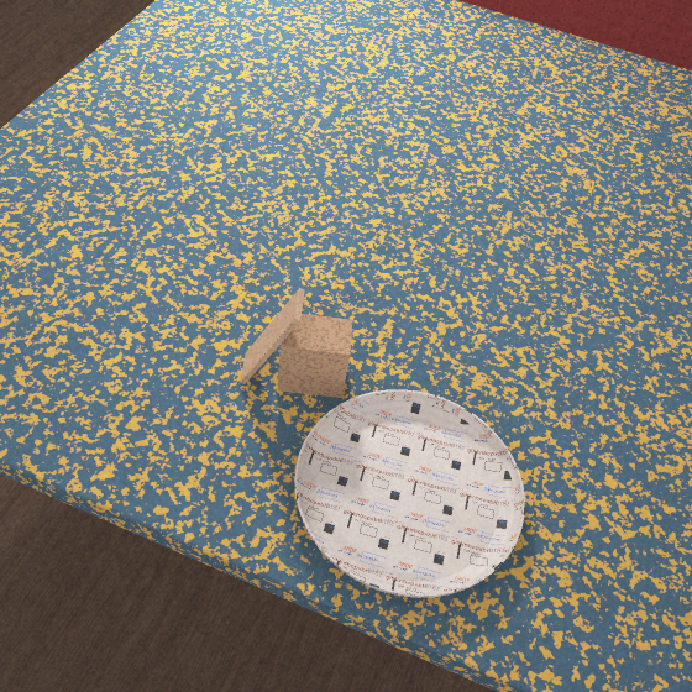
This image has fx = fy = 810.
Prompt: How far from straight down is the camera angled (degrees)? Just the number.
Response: 40

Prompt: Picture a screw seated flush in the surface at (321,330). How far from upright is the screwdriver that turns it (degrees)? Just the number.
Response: 0

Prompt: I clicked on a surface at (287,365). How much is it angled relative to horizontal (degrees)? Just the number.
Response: 90

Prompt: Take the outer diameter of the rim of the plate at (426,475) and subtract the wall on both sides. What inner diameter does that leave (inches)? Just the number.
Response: 8.5

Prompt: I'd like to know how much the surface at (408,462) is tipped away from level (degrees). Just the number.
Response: 0

